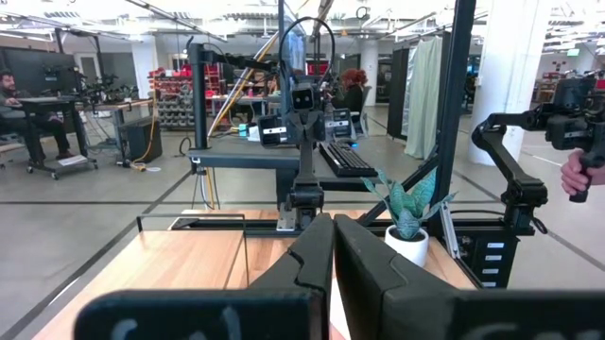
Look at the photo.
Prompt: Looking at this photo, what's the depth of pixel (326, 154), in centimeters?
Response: Approx. 141.2 centimeters.

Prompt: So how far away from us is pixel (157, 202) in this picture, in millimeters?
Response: Approx. 2911 millimeters.

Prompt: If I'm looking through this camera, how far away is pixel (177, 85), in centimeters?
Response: Approx. 443.7 centimeters.

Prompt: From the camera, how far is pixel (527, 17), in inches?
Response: Approx. 119.8 inches.

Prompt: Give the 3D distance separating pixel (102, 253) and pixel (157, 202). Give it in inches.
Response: Approx. 31.6 inches.

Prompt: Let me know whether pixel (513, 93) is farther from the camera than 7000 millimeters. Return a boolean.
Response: False

